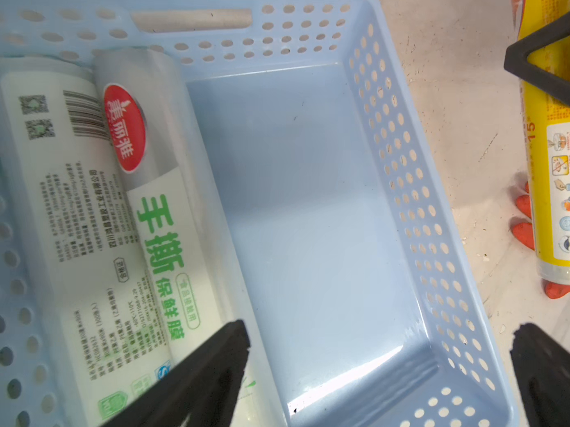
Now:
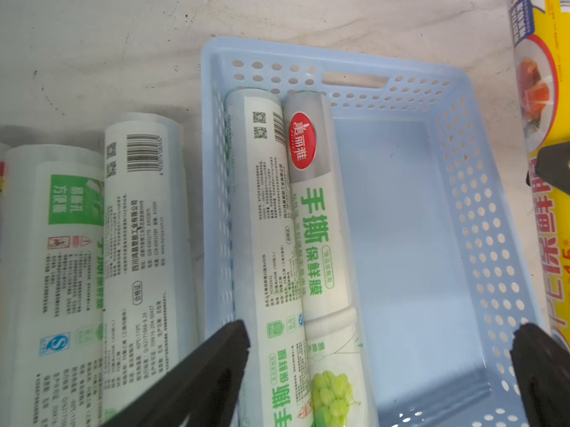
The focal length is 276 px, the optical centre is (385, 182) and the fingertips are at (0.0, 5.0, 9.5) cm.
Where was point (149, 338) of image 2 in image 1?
out of view
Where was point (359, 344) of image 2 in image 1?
[251, 381]
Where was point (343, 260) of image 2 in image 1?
[212, 286]
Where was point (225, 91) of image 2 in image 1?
out of view
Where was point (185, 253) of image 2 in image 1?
out of view
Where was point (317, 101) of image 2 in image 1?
[144, 61]
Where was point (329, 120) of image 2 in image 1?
[172, 87]
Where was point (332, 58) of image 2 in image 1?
out of view
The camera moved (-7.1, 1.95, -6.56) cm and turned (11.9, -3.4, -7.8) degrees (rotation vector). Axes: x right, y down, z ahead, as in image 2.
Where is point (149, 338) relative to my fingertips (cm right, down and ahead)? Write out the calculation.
Match in image 1: out of view, so can't triangulate
Estimated depth ≈ 16.9 cm
Right of the camera ≈ -14.5 cm
Down from the camera ≈ 9.0 cm
From the fingertips = (right, down, depth) - fingertips = (-14.5, 9.0, 16.9) - (0.0, 5.0, 9.5) = (-14.5, 4.0, 7.4) cm
Is that point where the fingertips would close? no
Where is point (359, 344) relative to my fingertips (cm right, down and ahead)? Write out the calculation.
Match in image 1: (251, 381)
Lens distortion: small
Corrected for the turn = (251, 381) rotated by (-11.9, 3.4, 7.8) degrees = (214, 451)
Parallax in x = 214 - 359 = -145 px
Pixels from centre = 214 - 385 = -171 px
Depth = (focal length · move right - pixels from centre · move ahead) / parallax = (276 · (-7.1) - (-171) · (-6.56)) / (-145) = (-1959.6 - 1121.76) / (-145) = -3081.36 / (-145) = 21.3 cm
Right of the camera ≈ -1.9 cm
Down from the camera ≈ 11.8 cm
From the fingertips = (right, down, depth) - fingertips = (-1.9, 11.8, 21.3) - (0.0, 5.0, 9.5) = (-1.9, 6.8, 11.8) cm
Is that point where the fingertips would close? no
